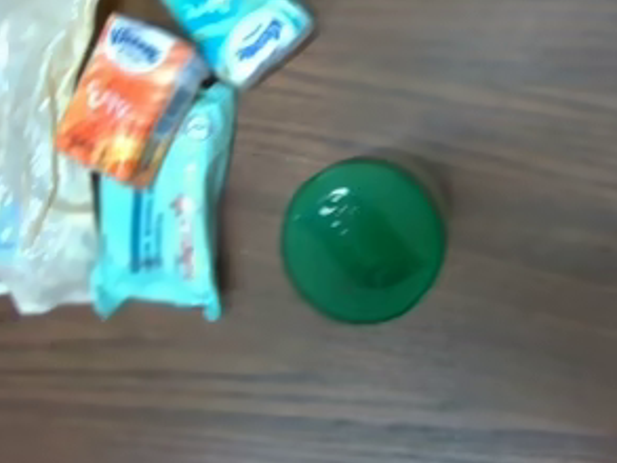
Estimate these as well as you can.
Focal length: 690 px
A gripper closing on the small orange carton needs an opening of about 51 mm.
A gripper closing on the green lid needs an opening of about 64 mm.
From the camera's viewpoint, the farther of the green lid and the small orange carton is the small orange carton.
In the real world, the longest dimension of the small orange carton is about 73 mm.
